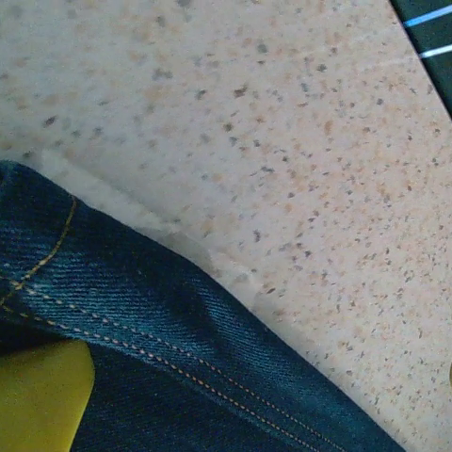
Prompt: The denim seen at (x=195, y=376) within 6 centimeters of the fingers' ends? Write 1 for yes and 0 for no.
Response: 1

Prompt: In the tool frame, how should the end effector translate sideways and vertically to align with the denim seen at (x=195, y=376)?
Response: 2.4 centimeters left, 2.7 centimeters down

